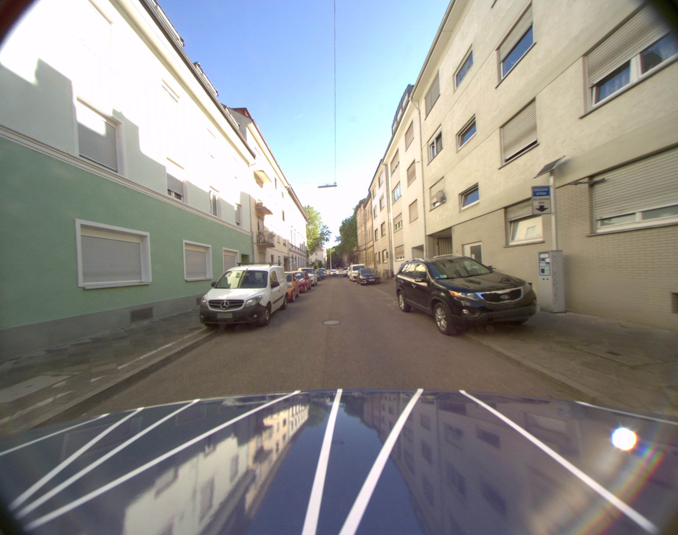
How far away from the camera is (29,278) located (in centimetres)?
474

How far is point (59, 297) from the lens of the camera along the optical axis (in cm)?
524

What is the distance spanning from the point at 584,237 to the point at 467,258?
5191 millimetres

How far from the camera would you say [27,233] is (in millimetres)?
4742

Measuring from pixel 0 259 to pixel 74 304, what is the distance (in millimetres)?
1549

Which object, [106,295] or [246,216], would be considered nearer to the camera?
[106,295]

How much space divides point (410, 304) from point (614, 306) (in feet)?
14.1

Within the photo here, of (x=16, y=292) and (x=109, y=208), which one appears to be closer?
(x=16, y=292)

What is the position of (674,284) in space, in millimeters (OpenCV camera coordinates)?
(5865, 245, 4176)

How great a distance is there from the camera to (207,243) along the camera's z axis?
448 inches

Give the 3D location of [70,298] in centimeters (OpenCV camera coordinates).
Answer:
(-619, 66, 546)

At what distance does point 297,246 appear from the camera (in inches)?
1482

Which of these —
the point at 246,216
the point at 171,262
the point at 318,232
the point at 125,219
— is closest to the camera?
the point at 125,219

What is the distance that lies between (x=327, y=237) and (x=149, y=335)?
187 ft

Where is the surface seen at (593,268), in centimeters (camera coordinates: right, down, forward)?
(584, -4, 548)

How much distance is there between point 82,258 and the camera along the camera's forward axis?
592cm

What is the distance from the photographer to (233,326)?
5.94 m

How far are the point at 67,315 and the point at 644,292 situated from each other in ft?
39.6

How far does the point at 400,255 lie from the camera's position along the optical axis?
2232 cm

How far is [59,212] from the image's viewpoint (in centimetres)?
532

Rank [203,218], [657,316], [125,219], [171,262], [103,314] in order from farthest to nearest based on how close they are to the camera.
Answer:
1. [203,218]
2. [171,262]
3. [125,219]
4. [103,314]
5. [657,316]

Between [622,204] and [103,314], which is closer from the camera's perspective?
[622,204]

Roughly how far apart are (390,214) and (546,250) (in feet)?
61.3
